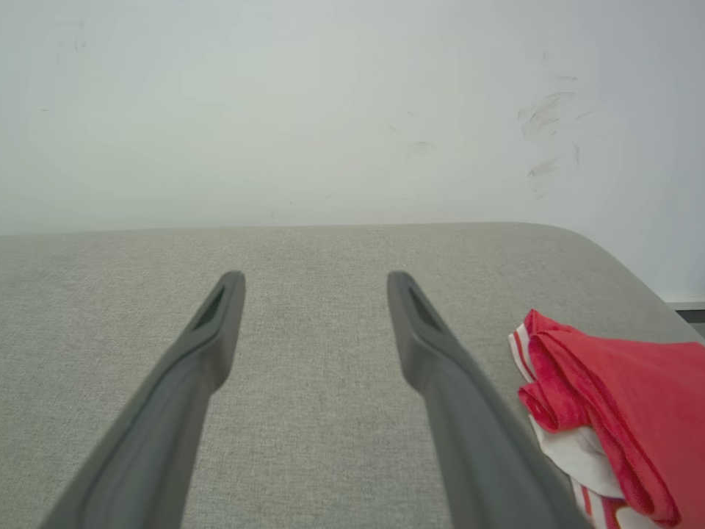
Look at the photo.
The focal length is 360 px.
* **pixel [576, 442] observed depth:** 24.9 centimeters.
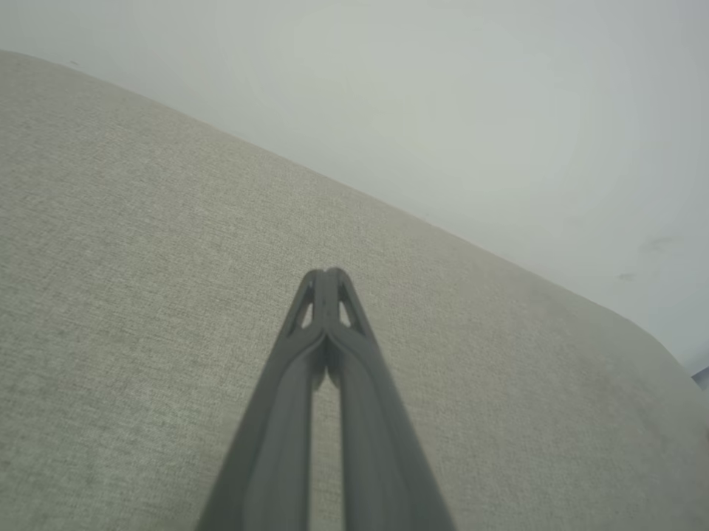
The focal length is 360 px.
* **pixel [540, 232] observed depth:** 72.7 centimeters.
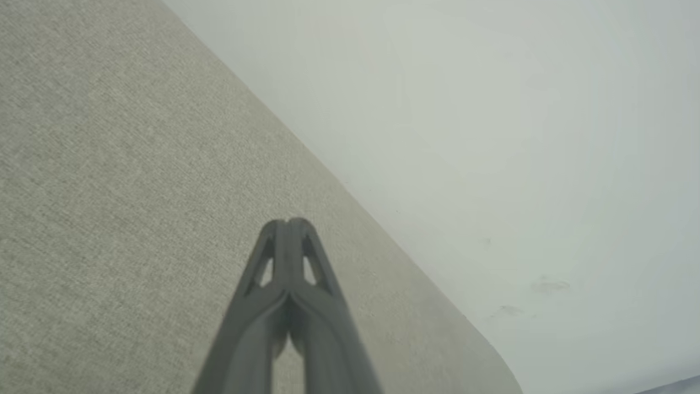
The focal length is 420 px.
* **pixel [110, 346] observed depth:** 16.5 centimeters.
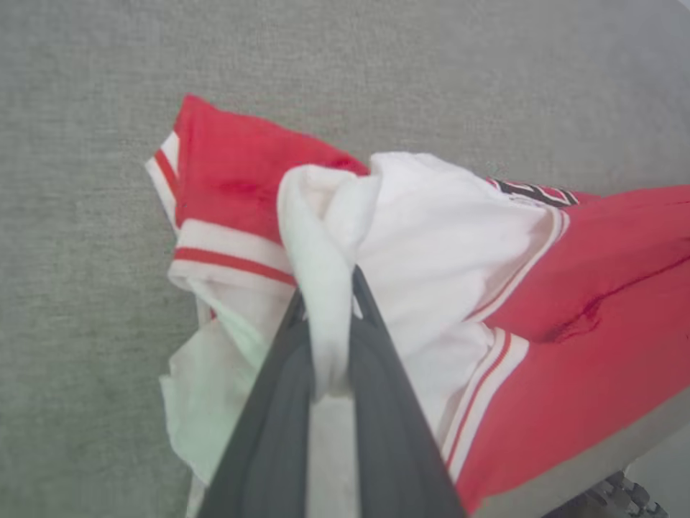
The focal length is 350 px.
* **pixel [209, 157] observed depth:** 12.8 centimeters.
